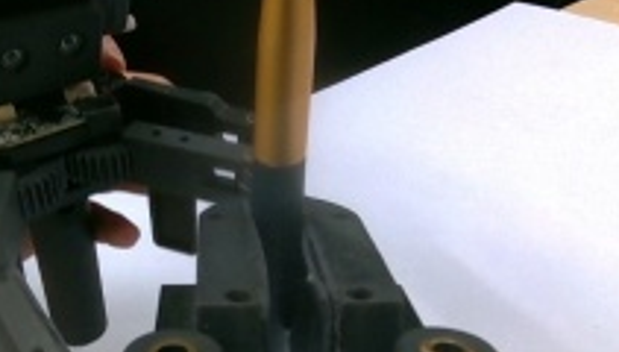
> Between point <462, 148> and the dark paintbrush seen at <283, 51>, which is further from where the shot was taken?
Point <462, 148>
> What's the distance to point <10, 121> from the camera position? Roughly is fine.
0.20 m
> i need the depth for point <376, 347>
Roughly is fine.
0.08 m
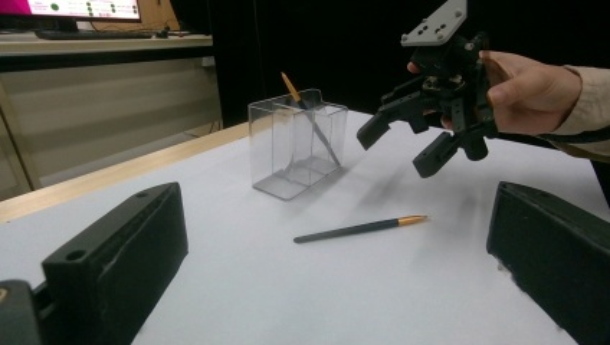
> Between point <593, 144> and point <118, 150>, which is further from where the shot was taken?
Point <118, 150>
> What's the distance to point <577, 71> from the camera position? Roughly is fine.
0.28 m
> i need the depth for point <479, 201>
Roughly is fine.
0.37 m
